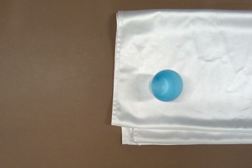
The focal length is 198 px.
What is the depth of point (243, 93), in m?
0.539
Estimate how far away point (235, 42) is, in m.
0.523
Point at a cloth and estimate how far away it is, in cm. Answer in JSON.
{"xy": [199, 66], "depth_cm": 53.3}
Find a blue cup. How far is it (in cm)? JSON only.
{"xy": [166, 85], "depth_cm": 45.2}
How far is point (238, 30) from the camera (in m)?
0.518
